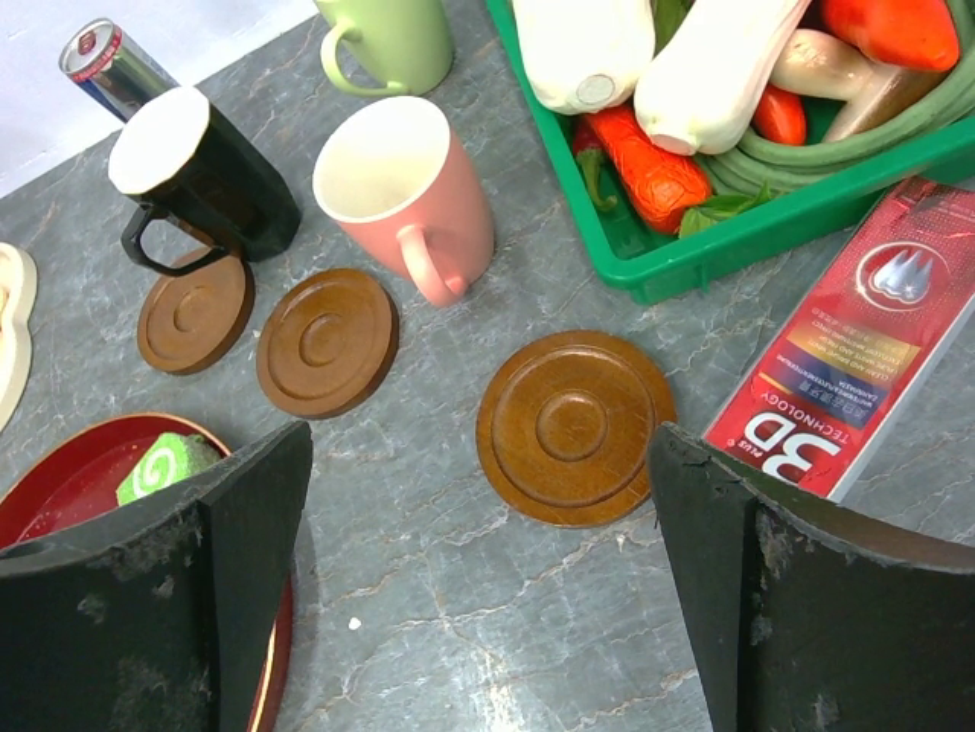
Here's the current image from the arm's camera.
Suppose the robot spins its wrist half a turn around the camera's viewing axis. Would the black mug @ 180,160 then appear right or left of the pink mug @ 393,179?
right
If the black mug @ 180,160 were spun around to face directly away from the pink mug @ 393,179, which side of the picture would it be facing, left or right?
left
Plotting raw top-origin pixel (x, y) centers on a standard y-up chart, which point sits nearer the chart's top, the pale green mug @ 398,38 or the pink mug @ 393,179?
the pink mug
